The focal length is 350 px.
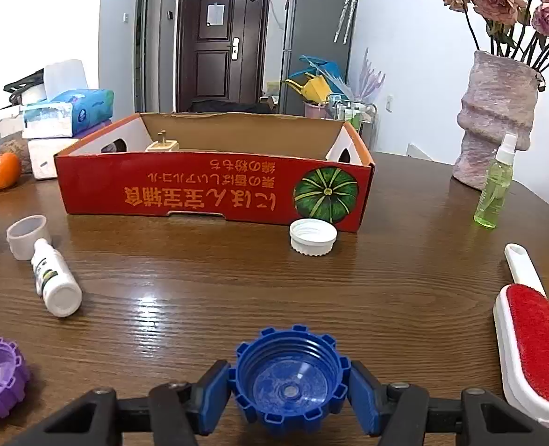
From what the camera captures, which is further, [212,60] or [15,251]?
[212,60]

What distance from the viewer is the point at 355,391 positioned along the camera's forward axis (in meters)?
0.109

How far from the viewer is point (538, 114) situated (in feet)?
2.119

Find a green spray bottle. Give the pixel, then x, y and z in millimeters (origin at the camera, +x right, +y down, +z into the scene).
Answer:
(494, 183), at (263, -59, 362)

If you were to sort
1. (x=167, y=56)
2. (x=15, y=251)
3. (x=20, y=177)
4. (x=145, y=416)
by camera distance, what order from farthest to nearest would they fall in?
(x=167, y=56), (x=20, y=177), (x=15, y=251), (x=145, y=416)

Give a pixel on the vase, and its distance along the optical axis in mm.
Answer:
[494,123], 455 mm

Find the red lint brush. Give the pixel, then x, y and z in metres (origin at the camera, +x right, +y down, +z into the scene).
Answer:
(536, 351), at (0.165, 0.073, 0.162)

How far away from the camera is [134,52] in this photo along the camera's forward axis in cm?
297.4

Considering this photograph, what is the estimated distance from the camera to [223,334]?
207mm

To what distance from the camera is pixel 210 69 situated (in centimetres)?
429.7

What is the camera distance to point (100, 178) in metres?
0.320

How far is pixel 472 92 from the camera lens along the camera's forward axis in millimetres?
480

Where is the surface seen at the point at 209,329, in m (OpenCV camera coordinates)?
(-0.041, 0.066, 0.209)

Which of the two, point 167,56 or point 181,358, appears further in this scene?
point 167,56

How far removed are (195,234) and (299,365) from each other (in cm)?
20.2

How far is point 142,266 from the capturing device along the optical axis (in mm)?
265

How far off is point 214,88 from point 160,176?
454.0 centimetres

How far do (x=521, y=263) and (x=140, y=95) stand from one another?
3.775 m

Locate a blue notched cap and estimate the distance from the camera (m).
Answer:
[288,382], 0.130 m

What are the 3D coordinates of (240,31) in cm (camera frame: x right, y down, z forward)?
(-46.0, -254.1, 407.3)

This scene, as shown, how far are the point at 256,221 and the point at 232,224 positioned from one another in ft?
0.074

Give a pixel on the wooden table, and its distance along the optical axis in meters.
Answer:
[204, 286], 0.248 meters
